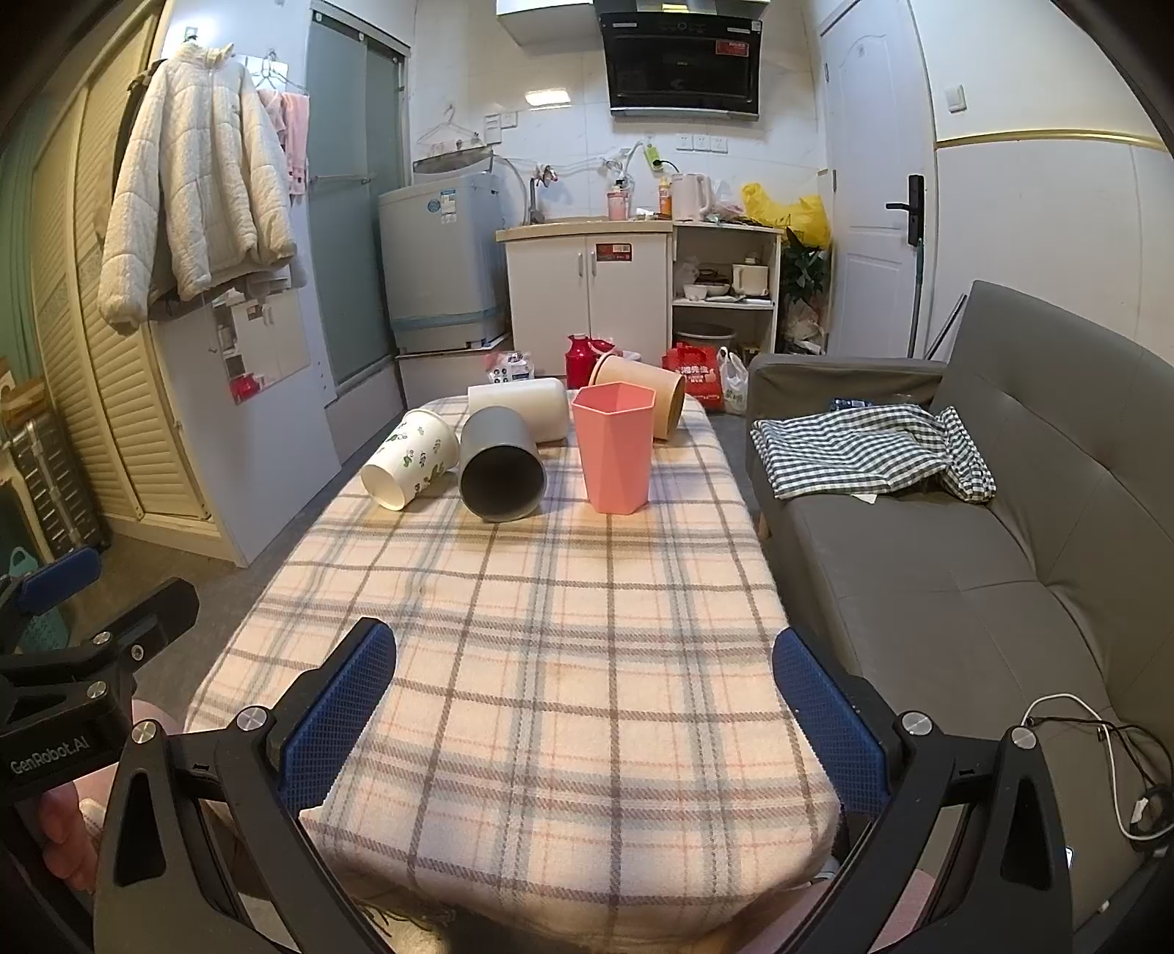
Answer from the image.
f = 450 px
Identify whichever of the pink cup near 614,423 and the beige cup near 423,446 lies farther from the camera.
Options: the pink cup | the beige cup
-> the beige cup
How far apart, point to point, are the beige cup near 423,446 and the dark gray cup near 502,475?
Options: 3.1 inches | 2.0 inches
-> 3.1 inches
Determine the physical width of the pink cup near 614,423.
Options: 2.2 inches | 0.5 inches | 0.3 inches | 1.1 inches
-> 2.2 inches
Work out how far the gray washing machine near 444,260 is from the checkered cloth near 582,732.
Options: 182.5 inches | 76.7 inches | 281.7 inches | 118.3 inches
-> 76.7 inches
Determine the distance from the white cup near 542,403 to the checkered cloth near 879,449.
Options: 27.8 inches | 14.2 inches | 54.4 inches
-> 27.8 inches
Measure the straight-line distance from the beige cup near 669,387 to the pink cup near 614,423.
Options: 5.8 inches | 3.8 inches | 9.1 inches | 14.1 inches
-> 5.8 inches
